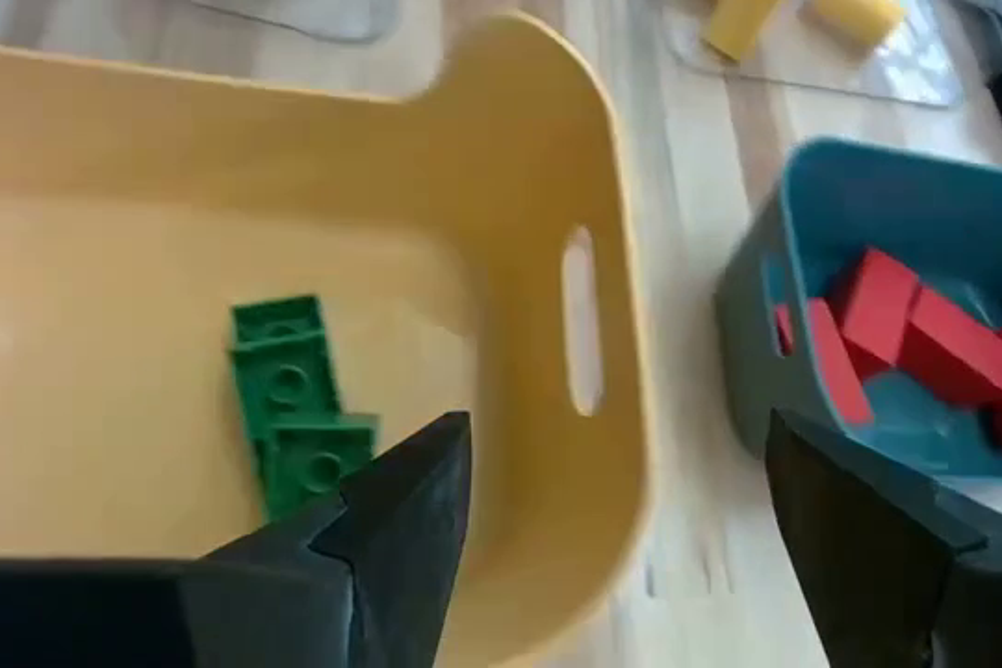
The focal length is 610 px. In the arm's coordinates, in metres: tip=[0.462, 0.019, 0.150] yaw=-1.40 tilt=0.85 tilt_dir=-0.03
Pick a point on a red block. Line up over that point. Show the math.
Red block: at (958, 359)
Spot straight below the gripper: (516, 533)
Error right in the image ≈ 0.218 m
Error up in the image ≈ 0.093 m
Image right, in the arm's axes = (cos(yaw), sin(yaw)) = (cos(-1.40), sin(-1.40)) = (0.170, -0.985)
Image up, in the arm's axes = (-sin(yaw), cos(yaw)) = (0.985, 0.170)
Move = error right × image right + error up × image up = 0.218 × (0.170, -0.985) + 0.093 × (0.985, 0.170) = (0.129, -0.199) m
New position = tip + move = (0.462, 0.019) + (0.129, -0.199) = (0.591, -0.180) m
Distance to move = √(0.129² + (-0.199)²) = 0.237 m
Lined up already (within 0.02 m)? 0.237 ≥ 0.02, so no
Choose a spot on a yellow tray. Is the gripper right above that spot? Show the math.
Yellow tray: at (169, 195)
Spot straight below the gripper: (516, 533)
Error right in the image ≈ -0.145 m
Error up in the image ≈ 0.130 m
Image right, in the arm's axes = (cos(yaw), sin(yaw)) = (cos(-1.40), sin(-1.40)) = (0.170, -0.985)
Image up, in the arm's axes = (-sin(yaw), cos(yaw)) = (0.985, 0.170)
Move = error right × image right + error up × image up = -0.145 × (0.170, -0.985) + 0.130 × (0.985, 0.170) = (0.103, 0.165) m
New position = tip + move = (0.462, 0.019) + (0.103, 0.165) = (0.565, 0.184) m
Distance to move = √(0.103² + 0.165²) = 0.195 m
Lined up (within 0.02 m)? 0.195 ≥ 0.02, so no
